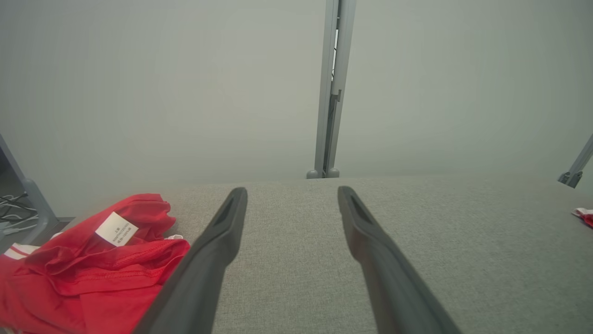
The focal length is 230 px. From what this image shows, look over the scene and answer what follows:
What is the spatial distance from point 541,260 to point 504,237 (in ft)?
0.160

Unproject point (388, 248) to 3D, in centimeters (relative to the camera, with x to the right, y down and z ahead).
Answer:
(2.9, 2.3, 7.1)

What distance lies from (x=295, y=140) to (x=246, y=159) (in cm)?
17.2

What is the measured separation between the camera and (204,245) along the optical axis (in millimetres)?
75

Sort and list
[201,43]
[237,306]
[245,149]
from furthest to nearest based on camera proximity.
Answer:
[245,149]
[201,43]
[237,306]

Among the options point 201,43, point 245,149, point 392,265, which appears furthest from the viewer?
point 245,149

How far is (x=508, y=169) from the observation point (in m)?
0.846

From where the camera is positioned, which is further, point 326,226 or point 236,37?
point 236,37

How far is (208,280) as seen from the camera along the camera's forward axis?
0.223 feet

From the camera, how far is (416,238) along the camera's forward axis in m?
0.323

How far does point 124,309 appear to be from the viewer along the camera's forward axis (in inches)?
7.68

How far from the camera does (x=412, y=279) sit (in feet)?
0.202

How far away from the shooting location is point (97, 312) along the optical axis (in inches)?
7.41

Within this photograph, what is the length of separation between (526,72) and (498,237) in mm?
686

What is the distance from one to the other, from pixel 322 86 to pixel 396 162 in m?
0.383

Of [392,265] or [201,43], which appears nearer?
[392,265]

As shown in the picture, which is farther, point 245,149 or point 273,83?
point 245,149

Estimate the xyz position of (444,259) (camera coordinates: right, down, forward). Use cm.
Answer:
(19.4, 10.8, 29.0)

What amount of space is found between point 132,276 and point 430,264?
1.111 ft

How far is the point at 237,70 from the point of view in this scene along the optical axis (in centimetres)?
61.3

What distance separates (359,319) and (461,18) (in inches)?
30.90

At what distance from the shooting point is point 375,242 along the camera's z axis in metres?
0.073

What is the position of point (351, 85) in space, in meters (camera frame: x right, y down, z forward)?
(0.165, -0.270, 0.671)
